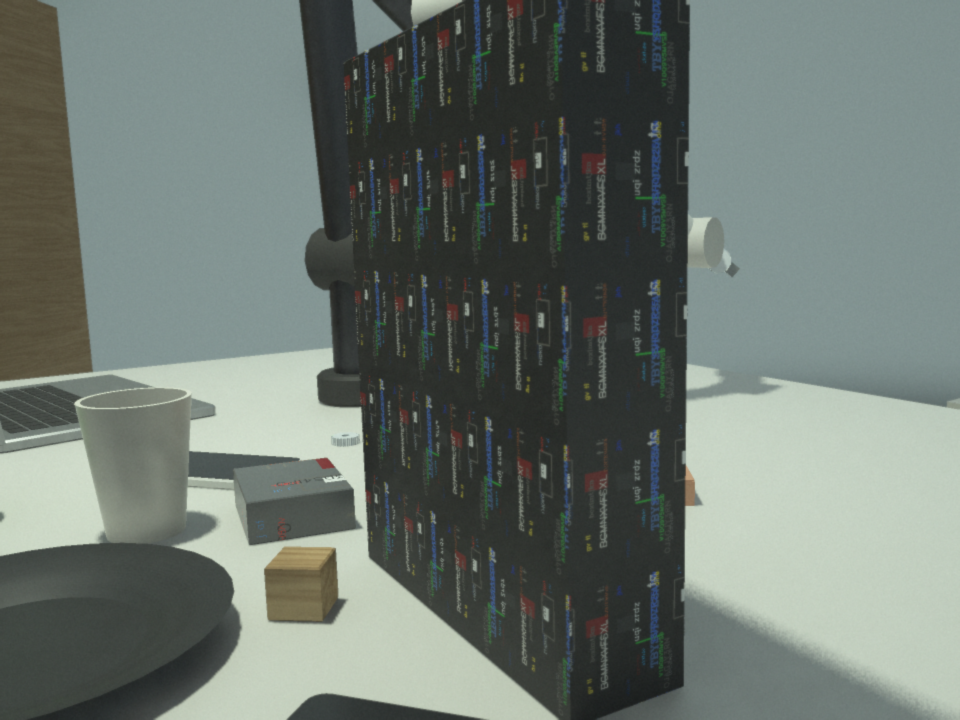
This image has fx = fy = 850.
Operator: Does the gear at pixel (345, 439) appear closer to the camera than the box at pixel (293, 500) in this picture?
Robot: no
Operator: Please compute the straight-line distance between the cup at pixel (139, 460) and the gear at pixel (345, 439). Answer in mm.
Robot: approx 266 millimetres
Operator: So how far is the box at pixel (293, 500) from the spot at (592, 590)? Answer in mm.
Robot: About 275 millimetres apart.
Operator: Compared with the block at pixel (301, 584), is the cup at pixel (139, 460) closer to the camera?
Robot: no
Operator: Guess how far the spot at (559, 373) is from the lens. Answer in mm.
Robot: Depth: 320 millimetres.
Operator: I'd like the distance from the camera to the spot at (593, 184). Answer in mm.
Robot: I'd estimate 312 millimetres.
